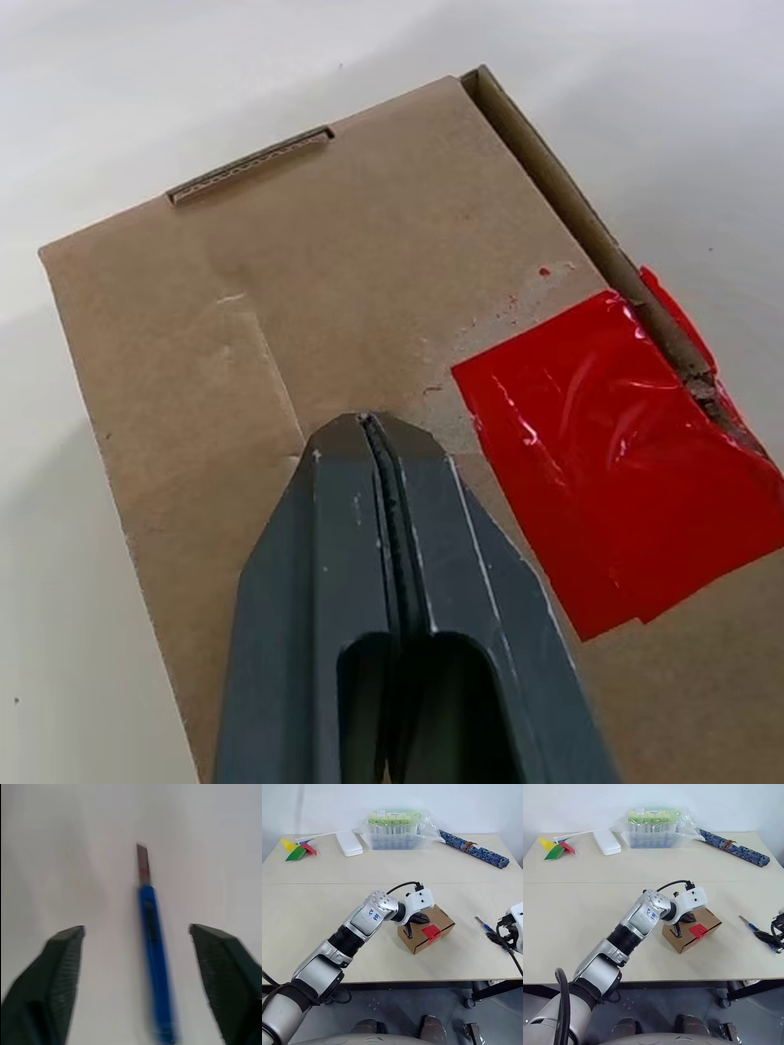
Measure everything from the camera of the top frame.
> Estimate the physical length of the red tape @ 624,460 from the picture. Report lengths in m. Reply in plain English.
0.044 m, roughly.
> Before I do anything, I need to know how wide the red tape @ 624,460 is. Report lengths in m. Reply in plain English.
roughly 0.031 m
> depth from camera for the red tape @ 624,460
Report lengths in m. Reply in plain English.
Close to 0.093 m.
